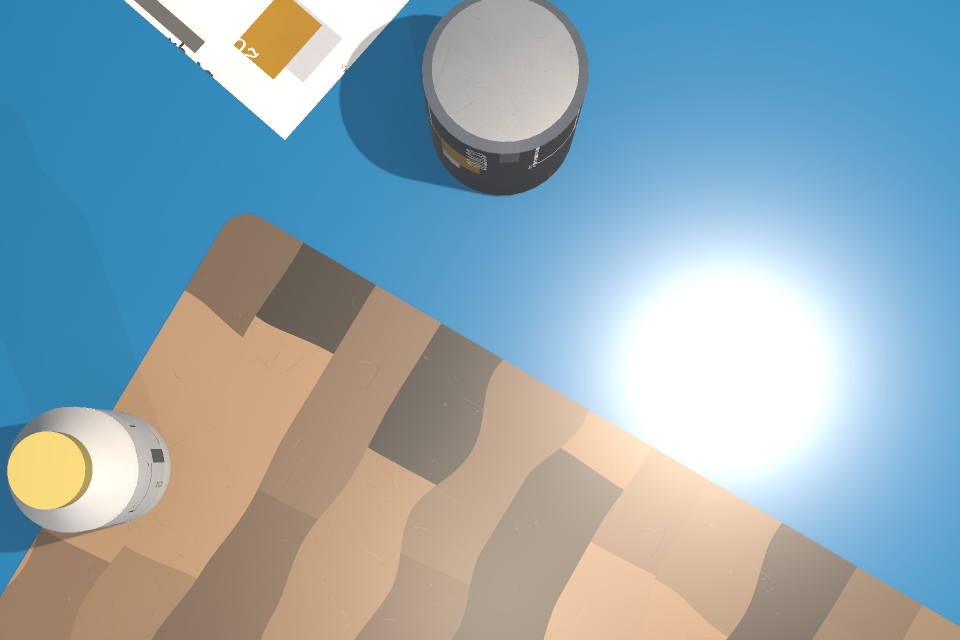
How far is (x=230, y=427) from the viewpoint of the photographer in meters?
0.807

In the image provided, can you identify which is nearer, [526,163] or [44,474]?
[44,474]

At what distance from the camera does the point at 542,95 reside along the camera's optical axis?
2.282 feet

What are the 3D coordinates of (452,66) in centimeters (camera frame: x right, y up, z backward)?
(-1.1, 10.0, -69.6)

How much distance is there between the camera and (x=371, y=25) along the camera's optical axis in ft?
2.695

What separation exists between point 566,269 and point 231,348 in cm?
15.8

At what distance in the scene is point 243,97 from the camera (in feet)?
2.687

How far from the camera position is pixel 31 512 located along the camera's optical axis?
0.710 meters

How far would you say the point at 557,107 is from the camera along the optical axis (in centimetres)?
69.5

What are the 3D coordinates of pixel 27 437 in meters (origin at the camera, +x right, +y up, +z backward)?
(-0.174, -0.045, -0.681)

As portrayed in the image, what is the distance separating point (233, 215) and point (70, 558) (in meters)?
0.173

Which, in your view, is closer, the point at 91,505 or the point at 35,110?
the point at 91,505

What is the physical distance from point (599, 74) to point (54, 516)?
1.040 ft

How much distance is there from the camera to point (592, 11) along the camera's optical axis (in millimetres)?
822

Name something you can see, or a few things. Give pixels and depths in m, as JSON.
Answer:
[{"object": "can", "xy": [504, 92], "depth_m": 0.696}]

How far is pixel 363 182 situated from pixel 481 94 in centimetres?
13.5

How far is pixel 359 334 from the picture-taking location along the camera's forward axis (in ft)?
2.659

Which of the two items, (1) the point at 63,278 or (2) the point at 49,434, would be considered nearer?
(2) the point at 49,434
